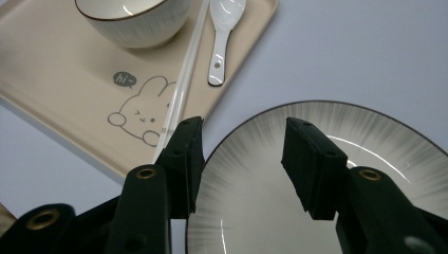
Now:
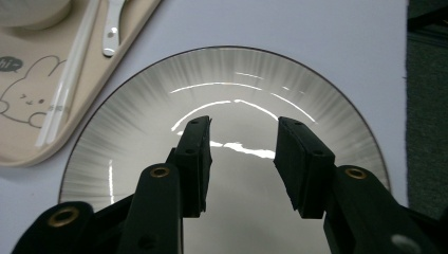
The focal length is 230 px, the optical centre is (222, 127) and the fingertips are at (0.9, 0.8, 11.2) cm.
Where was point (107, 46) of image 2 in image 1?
[213, 75]
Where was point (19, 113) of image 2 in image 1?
[134, 129]
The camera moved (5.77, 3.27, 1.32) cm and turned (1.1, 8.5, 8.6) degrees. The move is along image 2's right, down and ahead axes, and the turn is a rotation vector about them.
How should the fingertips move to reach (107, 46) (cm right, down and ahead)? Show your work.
Same point in image 1: (213, 75)
Lens distortion: small
Without the rotation = (213, 75) rotated by (-1.1, -8.5, -8.6) degrees = (171, 83)
Disparity in x = 171 - 107 = 64 px
Pixels from centre = 171 - 222 = -51 px
Depth = (focal length * move right - pixels from centre * move ahead) / disparity = (230 * 5.77 - (-51) * 1.32) / 64 = (1327.1 - (-67.32)) / 64 = 1394.42 / 64 = 21.8 cm
Right of the camera ~ -11.0 cm
Down from the camera ~ -7.8 cm
Offset = (right, down, depth) - fingertips = (-11.0, -7.8, 21.8) - (0.9, 0.8, 11.2) = (-11.9, -8.6, 10.6) cm
Between the fingers? no
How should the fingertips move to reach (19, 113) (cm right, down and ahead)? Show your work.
Same point in image 1: (134, 129)
Lens distortion: small
Without the rotation = (134, 129) rotated by (-1.1, -8.5, -8.6) degrees = (94, 150)
Disparity in x = 94 - 19 = 75 px
Pixels from centre = 94 - 222 = -128 px
Depth = (focal length * move right - pixels from centre * move ahead) / disparity = (230 * 5.77 - (-128) * 1.32) / 75 = (1327.1 - (-168.96)) / 75 = 1496.06 / 75 = 19.9 cm
Right of the camera ~ -17.8 cm
Down from the camera ~ -1.2 cm
Offset = (right, down, depth) - fingertips = (-17.8, -1.2, 19.9) - (0.9, 0.8, 11.2) = (-18.7, -2.0, 8.7) cm
Between the fingers? no
